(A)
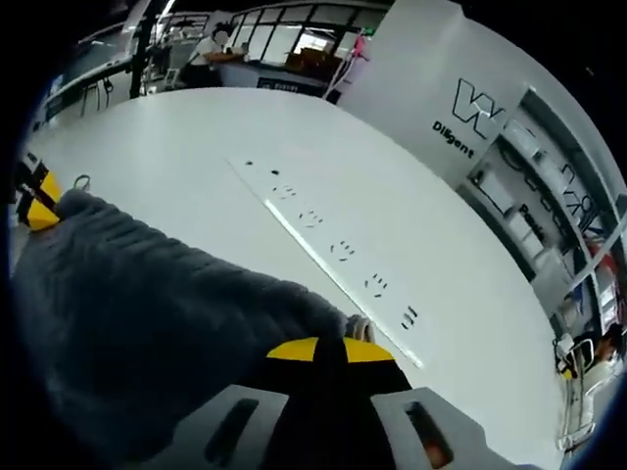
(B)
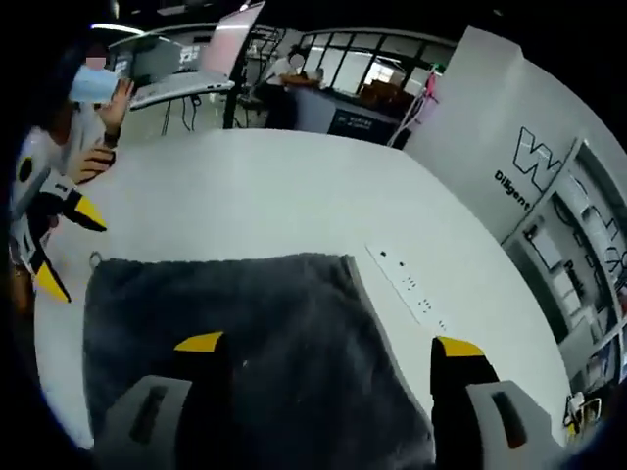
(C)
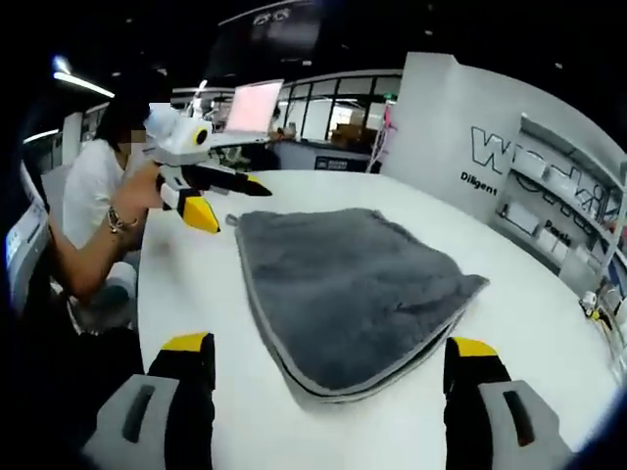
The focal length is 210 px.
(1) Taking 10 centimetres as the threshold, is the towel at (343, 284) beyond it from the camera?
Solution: Yes
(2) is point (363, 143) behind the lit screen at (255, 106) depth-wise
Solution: Yes
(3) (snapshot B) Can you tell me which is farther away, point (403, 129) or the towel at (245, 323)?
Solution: Point (403, 129)
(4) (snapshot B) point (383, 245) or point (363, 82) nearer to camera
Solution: Point (383, 245)
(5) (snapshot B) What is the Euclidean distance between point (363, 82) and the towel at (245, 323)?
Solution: About 464.2 centimetres
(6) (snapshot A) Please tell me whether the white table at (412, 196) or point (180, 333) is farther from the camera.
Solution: The white table at (412, 196)
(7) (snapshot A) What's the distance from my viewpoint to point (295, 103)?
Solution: About 50.8 centimetres
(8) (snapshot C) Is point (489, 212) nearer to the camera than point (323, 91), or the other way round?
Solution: Point (489, 212)
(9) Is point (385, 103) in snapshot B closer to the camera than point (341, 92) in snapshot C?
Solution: Yes
